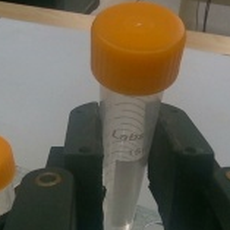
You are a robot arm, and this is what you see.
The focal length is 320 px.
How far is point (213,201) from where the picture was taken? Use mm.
71 millimetres.
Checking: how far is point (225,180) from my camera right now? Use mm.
71 millimetres.
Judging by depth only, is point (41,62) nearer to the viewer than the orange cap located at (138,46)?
Nope.
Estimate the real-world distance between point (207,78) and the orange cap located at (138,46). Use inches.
13.4 inches.
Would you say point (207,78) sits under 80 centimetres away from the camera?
Yep.
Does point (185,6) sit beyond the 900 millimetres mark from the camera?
Yep.
